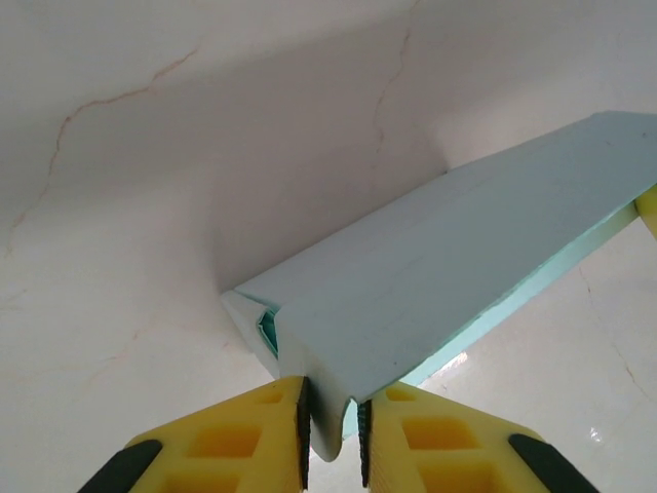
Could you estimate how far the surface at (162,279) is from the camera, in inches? It's 7.7 in away.
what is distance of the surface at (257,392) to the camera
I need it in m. That's 0.081 m.
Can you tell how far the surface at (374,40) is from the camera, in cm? It's 23.2 cm away.
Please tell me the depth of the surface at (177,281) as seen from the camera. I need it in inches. Roughly 7.8 in from the viewpoint.
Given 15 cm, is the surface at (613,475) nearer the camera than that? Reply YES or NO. NO
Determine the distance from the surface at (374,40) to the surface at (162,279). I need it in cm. It's about 17.6 cm.
